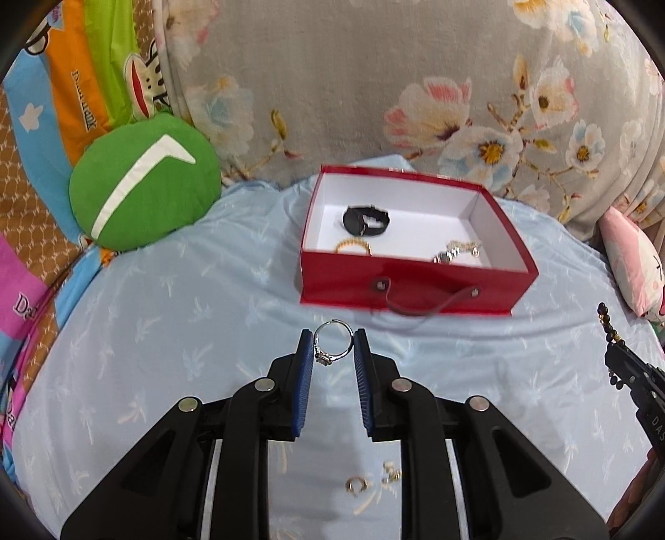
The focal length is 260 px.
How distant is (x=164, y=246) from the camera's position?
1.353ft

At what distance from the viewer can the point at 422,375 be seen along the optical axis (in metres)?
0.258

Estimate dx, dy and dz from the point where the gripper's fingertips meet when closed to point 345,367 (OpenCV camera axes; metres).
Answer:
(0.015, 0.073, 0.135)

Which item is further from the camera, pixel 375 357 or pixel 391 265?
pixel 391 265

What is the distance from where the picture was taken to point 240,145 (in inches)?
19.73

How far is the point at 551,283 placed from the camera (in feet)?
1.275

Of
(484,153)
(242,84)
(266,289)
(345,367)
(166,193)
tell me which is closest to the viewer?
(345,367)

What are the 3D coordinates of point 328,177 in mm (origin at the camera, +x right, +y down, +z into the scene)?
(-8, -172, 458)

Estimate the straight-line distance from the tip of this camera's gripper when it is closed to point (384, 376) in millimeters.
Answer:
49

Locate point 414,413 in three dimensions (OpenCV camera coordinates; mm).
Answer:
(24, 43, 65)

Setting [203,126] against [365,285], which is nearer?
[365,285]

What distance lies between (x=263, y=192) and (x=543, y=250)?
0.659 metres

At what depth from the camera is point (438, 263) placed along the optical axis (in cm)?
26.8

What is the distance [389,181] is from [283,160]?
0.245 m

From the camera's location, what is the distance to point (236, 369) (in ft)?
0.834

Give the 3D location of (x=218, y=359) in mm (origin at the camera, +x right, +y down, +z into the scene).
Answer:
(-131, 103, 261)

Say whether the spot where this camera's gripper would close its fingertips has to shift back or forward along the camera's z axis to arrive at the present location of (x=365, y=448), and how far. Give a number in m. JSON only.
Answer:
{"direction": "forward", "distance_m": 0.068}

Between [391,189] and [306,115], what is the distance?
22.9cm

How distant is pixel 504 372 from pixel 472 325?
0.083 meters

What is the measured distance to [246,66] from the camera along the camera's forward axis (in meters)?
0.355

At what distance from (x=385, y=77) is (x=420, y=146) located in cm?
17.3

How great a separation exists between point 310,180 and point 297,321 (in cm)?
34.7

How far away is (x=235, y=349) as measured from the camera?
0.896 ft

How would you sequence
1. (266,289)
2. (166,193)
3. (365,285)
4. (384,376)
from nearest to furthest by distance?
(384,376), (365,285), (266,289), (166,193)

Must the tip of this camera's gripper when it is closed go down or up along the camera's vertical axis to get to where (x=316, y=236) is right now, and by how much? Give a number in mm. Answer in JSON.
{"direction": "up", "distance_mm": 88}

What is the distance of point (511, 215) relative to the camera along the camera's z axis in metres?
0.494

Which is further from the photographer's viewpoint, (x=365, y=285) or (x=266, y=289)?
(x=266, y=289)
